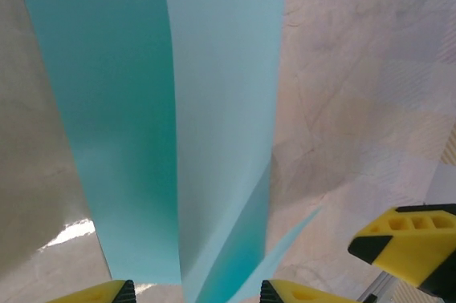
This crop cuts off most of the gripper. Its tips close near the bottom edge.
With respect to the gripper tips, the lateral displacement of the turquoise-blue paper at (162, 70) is 0.011 m to the left.
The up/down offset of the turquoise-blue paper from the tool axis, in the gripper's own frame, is 0.058 m up.
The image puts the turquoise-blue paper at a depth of 0.105 m.
